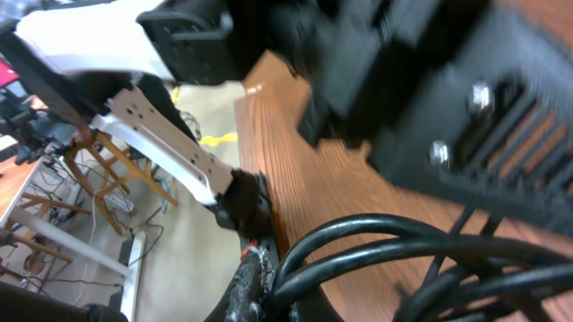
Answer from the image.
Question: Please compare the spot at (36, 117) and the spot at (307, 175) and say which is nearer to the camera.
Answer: the spot at (307, 175)

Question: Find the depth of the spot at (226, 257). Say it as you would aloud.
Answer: one hundred seventy centimetres

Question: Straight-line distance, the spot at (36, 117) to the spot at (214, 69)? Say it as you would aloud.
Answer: one hundred seventy-one centimetres

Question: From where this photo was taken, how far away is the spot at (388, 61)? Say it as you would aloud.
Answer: ten centimetres

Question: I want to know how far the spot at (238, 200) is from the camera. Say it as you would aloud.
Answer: forty-six centimetres

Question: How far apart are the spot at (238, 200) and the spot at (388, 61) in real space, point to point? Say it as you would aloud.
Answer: thirty-nine centimetres

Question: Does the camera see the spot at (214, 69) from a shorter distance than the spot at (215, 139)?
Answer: yes

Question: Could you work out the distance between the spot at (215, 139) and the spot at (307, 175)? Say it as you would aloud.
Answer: two hundred twelve centimetres

